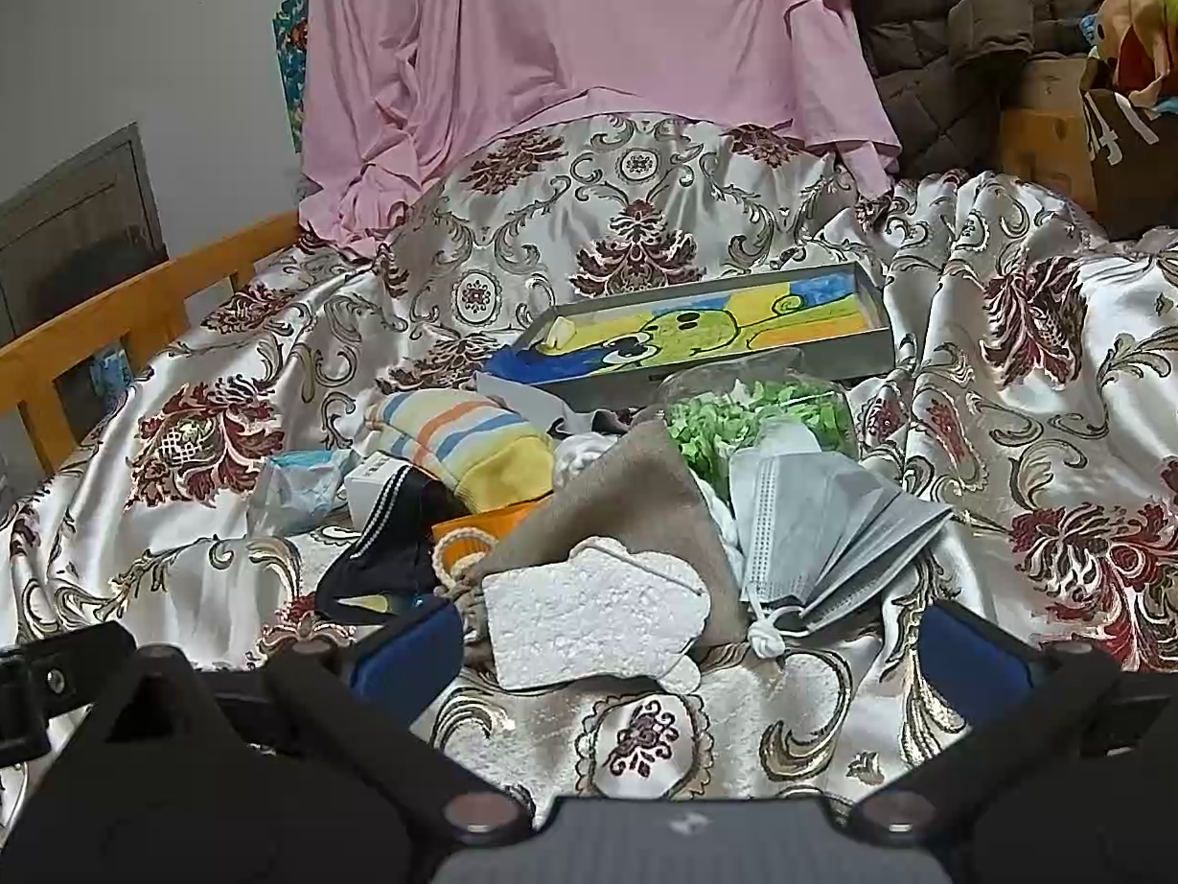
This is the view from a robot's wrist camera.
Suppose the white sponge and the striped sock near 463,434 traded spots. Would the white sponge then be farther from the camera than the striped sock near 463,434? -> yes
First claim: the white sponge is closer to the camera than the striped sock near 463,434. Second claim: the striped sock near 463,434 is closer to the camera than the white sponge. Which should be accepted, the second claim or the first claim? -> the first claim
